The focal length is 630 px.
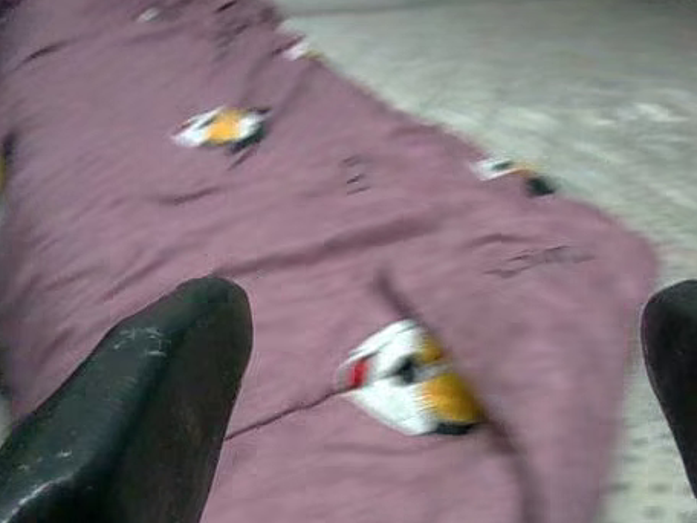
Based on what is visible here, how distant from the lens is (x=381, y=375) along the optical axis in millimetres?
348

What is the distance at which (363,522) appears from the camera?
0.867 feet

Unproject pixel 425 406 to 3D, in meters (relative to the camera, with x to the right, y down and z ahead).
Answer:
(0.042, 0.078, 0.331)

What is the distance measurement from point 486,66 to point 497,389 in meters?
0.848

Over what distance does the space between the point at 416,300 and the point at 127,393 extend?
32.4cm

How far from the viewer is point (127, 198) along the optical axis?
58.3cm

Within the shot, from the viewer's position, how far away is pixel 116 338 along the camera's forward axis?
3.02 inches

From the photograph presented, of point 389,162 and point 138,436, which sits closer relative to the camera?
point 138,436

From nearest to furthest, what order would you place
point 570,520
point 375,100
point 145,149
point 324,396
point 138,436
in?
point 138,436 → point 570,520 → point 324,396 → point 145,149 → point 375,100

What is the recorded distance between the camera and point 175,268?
462 mm

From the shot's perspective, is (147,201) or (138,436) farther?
(147,201)

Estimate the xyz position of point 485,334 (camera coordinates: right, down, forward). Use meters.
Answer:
(0.070, 0.037, 0.309)

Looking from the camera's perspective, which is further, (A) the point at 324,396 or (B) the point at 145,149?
(B) the point at 145,149

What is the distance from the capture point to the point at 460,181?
57.2 centimetres

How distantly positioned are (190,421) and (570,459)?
19.4 cm

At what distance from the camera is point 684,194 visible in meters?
0.591

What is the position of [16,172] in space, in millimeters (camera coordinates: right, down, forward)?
(-347, -94, 687)

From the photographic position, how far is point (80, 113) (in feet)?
2.514

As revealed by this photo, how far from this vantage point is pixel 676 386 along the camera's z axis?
86 millimetres

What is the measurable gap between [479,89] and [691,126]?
0.972 feet

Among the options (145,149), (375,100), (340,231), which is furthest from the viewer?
(375,100)

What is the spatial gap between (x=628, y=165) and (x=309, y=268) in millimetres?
405

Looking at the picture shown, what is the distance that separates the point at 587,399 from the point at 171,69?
77.8 cm
